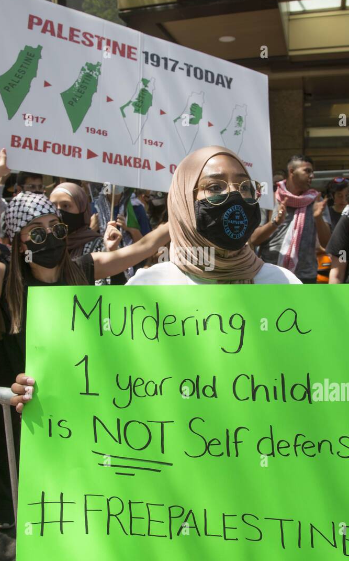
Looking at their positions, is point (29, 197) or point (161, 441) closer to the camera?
point (161, 441)

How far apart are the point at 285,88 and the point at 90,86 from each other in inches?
359

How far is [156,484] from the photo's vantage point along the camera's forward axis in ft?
4.68

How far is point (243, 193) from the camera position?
192 centimetres

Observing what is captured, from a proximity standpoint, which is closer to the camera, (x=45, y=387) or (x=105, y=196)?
(x=45, y=387)

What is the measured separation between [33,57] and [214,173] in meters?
1.45

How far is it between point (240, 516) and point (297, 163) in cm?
393

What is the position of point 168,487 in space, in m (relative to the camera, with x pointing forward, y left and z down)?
(1.42, 0.02, 0.56)

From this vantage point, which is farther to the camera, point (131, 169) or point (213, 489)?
point (131, 169)

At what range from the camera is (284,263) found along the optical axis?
4.85 m

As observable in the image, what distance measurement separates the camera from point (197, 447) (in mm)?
1409

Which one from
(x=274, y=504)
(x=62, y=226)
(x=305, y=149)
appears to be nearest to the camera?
(x=274, y=504)

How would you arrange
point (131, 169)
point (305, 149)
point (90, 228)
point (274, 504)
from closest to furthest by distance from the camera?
1. point (274, 504)
2. point (131, 169)
3. point (90, 228)
4. point (305, 149)

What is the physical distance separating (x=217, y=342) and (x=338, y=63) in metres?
9.82

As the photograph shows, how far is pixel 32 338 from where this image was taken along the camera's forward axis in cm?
152

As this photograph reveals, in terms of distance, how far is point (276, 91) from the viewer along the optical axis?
11147mm

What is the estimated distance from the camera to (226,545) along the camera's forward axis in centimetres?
138

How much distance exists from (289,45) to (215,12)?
2.25 meters

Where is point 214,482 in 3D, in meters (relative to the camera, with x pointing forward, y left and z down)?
(1.40, -0.11, 0.54)

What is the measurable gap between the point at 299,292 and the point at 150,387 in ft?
1.58

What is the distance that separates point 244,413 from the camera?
1.40 metres

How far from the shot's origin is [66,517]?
4.78 feet

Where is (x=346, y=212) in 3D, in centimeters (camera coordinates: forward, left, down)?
(396, -131, -51)
